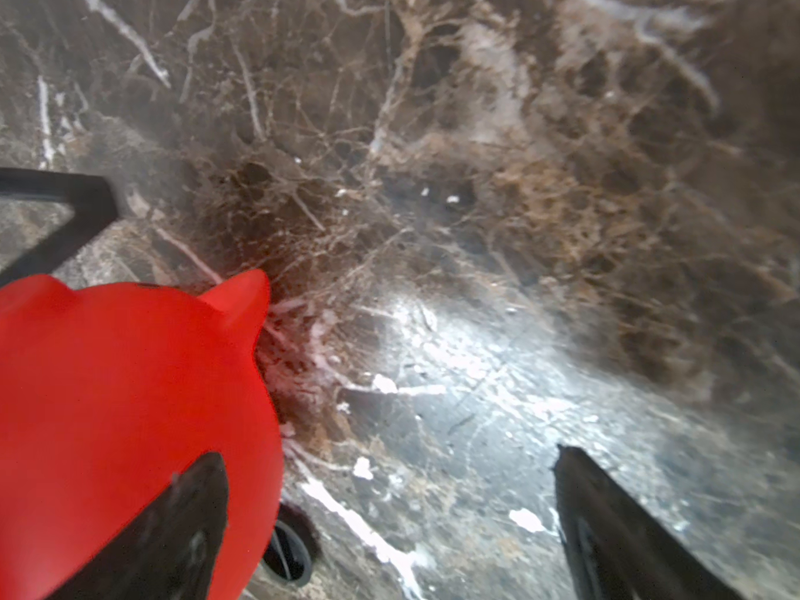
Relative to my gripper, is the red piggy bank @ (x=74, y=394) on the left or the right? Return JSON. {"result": "left"}
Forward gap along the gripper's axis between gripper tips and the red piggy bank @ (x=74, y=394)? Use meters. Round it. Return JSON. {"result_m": 0.01}
